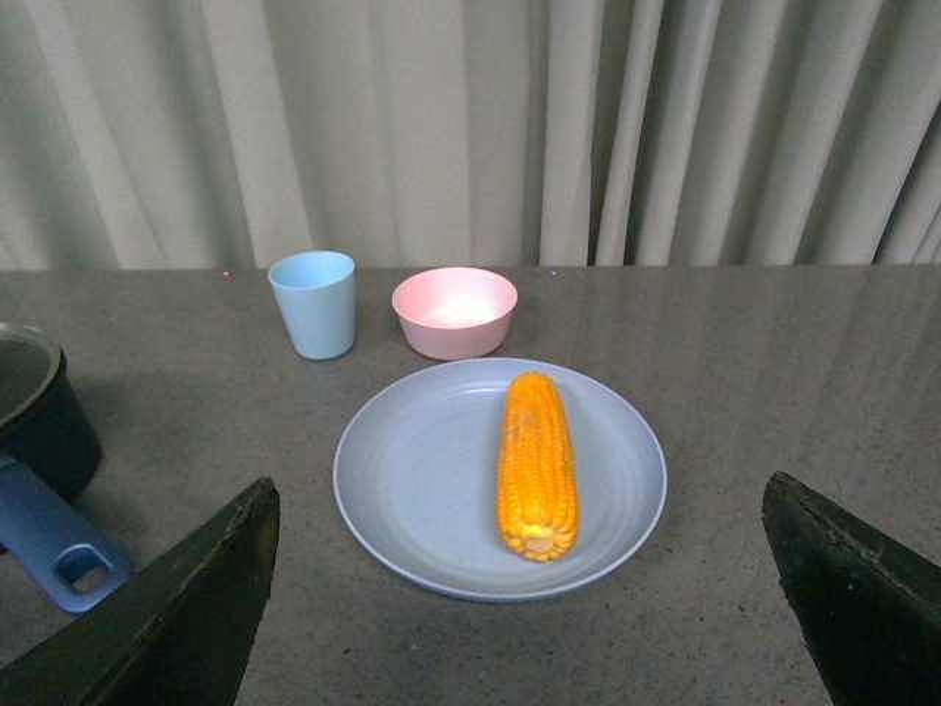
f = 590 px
How wide must the gripper open to fit around the cob near (535, 464)? (Unit: cm) Answer in JSON.
Answer: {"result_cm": 5.0}
Say the depth of the plate near (427, 486). (Unit: cm) Answer in JSON.
Answer: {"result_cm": 40.6}
